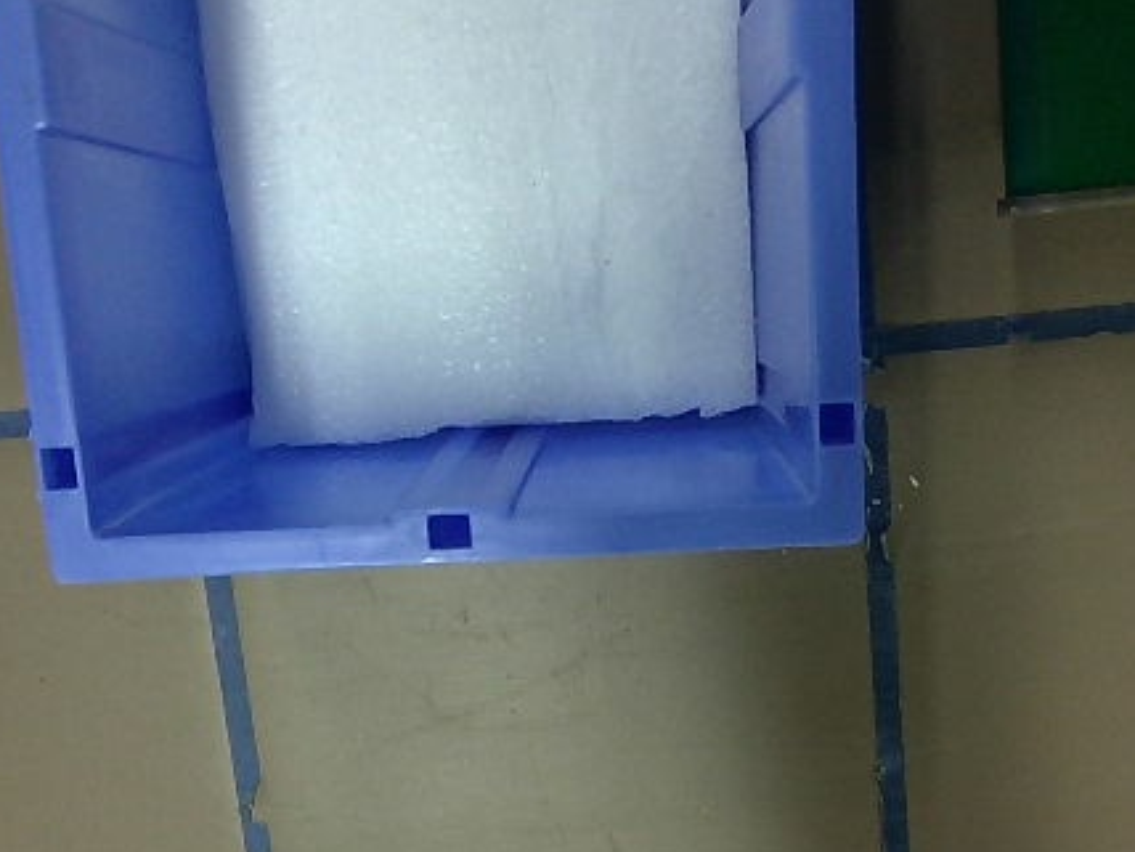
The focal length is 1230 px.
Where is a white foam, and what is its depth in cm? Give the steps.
Location: (473, 43)
Opposite edges: (219, 146), (738, 124)
Size in pixels = sqrt((738 - 219)^2 + (146 - 124)^2) = 519 px
Physical size: about 16.3 cm
Distance = focal length * physical size / size in pixels = 1230 * 16.3 / 519 = 38.6 cm
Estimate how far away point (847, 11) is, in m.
0.277
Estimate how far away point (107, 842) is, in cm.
47.1
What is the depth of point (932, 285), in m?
0.422
